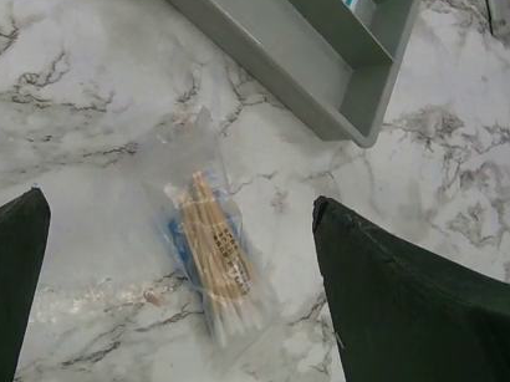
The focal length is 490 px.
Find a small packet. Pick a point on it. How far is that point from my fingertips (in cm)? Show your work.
Where the fingertips would meet: at (175, 210), depth ~ 14.9 cm
Small packet: at (185, 186), depth ~ 27.6 cm
Forward = object depth - fingertip depth = 27.6 - 14.9 = 12.7 cm
Right of the fingertips ~ 0.1 cm
Down from the fingertips ~ 0.2 cm
Straight-line distance = sqrt(forward**2 + right**2 + down**2) = sqrt(12.7**2 + 0.1**2 + 0.2**2) = 12.7 cm
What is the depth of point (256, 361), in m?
0.30
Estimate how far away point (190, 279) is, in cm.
26.4
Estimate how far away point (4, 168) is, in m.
0.22
